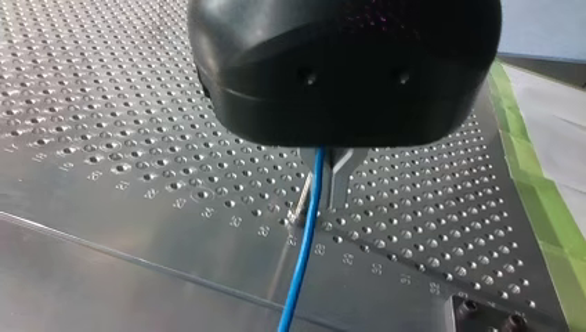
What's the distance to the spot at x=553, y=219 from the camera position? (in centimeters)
38.5 centimeters

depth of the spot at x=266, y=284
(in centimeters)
24.8 centimeters

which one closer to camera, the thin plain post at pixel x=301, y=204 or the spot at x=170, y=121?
The thin plain post at pixel x=301, y=204

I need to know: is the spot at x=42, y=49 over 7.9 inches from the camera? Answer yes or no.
Yes

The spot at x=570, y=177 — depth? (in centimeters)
46.8 centimeters

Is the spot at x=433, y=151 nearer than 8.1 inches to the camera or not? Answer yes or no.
No

